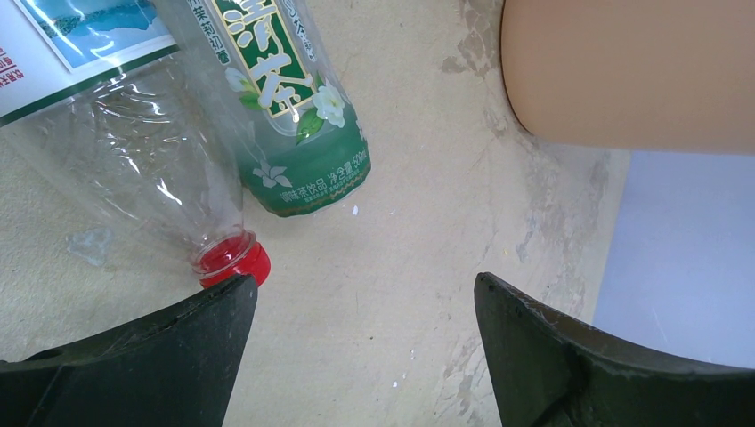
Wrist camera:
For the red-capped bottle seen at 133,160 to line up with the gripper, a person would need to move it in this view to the right.
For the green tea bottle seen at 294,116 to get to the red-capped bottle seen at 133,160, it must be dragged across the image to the left.
